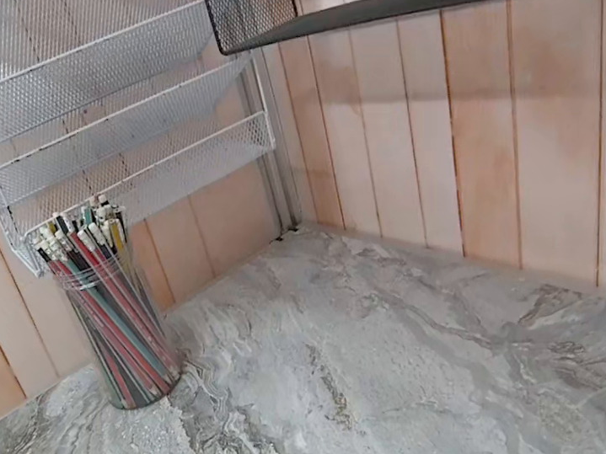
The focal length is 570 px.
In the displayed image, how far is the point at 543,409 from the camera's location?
1.423ft

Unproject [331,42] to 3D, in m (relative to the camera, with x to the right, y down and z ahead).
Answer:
(0.025, -0.202, 0.713)

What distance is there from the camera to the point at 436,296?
590 millimetres

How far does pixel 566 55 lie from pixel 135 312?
42.2cm

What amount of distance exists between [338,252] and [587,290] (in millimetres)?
259

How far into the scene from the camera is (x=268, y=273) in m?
0.72

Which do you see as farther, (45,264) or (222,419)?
(45,264)

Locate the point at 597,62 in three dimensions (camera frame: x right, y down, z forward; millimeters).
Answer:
(222, -117, 516)

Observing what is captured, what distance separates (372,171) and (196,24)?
271 mm

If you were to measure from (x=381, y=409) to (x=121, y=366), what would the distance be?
0.24 meters

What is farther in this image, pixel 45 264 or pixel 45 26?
pixel 45 26

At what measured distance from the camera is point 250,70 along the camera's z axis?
757mm

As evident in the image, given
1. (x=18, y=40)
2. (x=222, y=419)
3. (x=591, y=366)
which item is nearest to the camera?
(x=591, y=366)

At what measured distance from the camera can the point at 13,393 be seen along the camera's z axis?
2.188ft

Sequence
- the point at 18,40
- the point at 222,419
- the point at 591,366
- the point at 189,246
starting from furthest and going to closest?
1. the point at 189,246
2. the point at 18,40
3. the point at 222,419
4. the point at 591,366

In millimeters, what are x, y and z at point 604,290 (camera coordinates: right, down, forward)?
(264, 58, 578)

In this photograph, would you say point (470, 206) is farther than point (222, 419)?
Yes

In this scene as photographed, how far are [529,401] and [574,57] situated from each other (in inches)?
10.45

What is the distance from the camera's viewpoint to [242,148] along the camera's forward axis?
67.8cm

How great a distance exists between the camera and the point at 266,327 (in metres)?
0.61

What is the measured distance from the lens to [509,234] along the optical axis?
2.073ft

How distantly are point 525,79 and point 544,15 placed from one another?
5.1 cm

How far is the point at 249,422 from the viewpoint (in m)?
0.48
